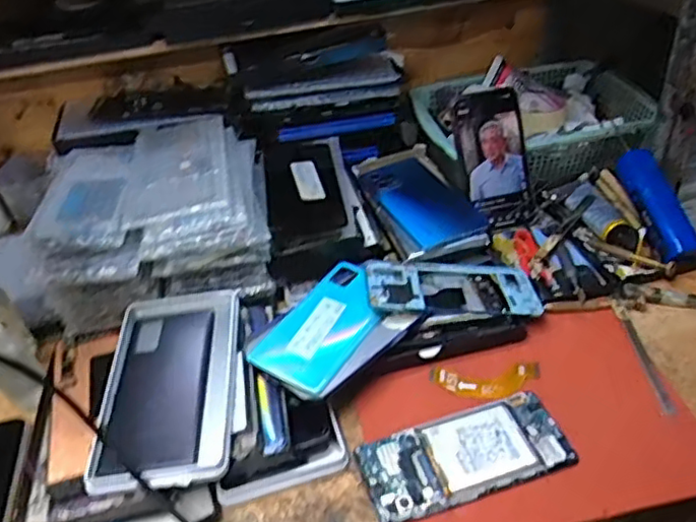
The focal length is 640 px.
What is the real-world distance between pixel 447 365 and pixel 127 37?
1.481 feet

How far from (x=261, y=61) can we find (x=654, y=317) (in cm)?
48.1

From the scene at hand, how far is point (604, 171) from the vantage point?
70.9 centimetres

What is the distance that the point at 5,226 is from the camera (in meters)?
0.748

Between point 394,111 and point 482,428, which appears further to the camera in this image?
point 394,111

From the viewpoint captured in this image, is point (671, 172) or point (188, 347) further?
point (671, 172)

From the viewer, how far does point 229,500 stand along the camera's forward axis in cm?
47.9

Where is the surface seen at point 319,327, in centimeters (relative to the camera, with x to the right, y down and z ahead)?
(-2.4, 5.7, 55.2)

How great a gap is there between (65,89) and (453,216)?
45.7 cm

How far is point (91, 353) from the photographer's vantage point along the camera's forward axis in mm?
557

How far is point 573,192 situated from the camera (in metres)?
0.713

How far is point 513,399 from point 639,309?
16.2 centimetres

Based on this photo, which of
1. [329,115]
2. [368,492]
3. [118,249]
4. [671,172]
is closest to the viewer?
[368,492]

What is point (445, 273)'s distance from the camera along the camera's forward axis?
614 mm

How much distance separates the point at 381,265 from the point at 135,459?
0.275 meters

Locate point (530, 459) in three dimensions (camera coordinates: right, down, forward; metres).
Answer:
(0.135, 0.147, 0.475)

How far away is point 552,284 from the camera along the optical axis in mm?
621

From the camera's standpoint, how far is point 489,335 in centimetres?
56.9

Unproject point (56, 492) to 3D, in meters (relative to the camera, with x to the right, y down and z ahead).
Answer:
(-0.209, 0.166, 0.467)

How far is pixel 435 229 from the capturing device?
0.638 meters

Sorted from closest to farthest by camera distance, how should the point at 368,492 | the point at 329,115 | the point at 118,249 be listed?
the point at 368,492
the point at 118,249
the point at 329,115

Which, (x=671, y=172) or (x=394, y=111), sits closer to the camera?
(x=671, y=172)

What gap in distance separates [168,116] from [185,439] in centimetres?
35.3
